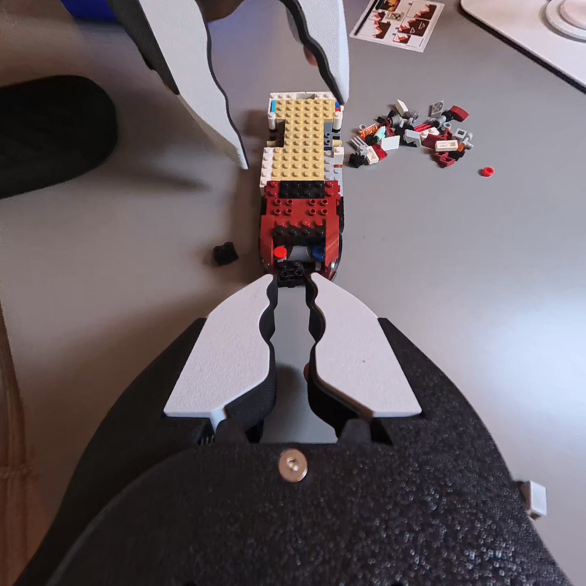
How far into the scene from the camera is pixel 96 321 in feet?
0.58

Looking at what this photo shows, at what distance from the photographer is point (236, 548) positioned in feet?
0.13

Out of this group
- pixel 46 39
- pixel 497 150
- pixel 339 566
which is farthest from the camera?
pixel 46 39

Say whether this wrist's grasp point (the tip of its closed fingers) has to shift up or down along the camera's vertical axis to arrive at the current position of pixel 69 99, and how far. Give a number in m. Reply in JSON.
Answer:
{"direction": "up", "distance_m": 0.173}

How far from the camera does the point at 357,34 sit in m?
0.28

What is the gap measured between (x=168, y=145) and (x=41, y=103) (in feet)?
0.40

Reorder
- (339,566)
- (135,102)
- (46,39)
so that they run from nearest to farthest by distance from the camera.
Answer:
(339,566)
(135,102)
(46,39)

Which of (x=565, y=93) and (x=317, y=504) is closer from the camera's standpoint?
(x=317, y=504)

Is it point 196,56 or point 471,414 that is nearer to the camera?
point 471,414

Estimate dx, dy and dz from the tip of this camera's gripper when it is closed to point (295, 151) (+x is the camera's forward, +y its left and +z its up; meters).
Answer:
(0.051, -0.002, 0.104)

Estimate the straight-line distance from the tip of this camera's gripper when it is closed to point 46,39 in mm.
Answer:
452

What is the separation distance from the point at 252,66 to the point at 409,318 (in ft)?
1.00

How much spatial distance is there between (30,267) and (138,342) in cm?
11.5

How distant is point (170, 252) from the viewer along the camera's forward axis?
0.19 m

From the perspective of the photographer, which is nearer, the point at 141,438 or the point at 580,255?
the point at 141,438

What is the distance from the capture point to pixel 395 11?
0.29 metres

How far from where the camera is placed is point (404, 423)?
61mm

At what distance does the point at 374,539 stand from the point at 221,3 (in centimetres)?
26.5

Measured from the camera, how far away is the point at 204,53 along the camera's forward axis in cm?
13.3

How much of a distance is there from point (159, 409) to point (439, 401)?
0.07m

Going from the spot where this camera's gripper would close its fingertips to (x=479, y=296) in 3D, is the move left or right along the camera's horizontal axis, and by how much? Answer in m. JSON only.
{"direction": "right", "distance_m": 0.129}

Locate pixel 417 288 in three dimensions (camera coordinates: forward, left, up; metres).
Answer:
(0.173, -0.088, 0.003)

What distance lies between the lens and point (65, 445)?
0.489ft

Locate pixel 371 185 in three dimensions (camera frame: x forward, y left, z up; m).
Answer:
(0.205, -0.066, 0.090)

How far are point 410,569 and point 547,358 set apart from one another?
0.601 ft

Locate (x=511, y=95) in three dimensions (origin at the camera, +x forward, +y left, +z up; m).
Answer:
(0.234, -0.207, 0.188)

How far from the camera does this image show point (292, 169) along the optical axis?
0.19 meters
